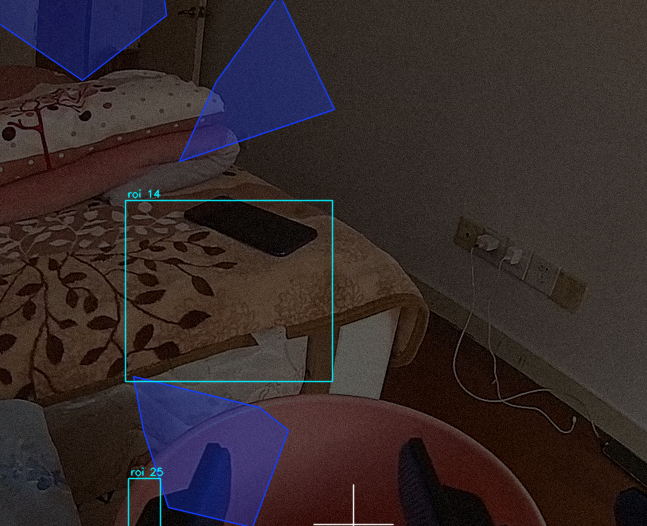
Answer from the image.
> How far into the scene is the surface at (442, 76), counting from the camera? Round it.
132 centimeters.
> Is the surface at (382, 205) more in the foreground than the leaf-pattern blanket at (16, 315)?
No.
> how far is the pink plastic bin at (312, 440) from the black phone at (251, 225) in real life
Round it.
31 centimeters.
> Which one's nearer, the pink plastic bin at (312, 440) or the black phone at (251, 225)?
The pink plastic bin.
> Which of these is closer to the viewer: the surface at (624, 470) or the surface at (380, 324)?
The surface at (380, 324).
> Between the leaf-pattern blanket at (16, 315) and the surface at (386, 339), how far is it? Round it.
41 centimeters.
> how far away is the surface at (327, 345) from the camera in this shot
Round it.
53 centimeters.
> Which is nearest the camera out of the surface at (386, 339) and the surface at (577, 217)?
The surface at (386, 339).
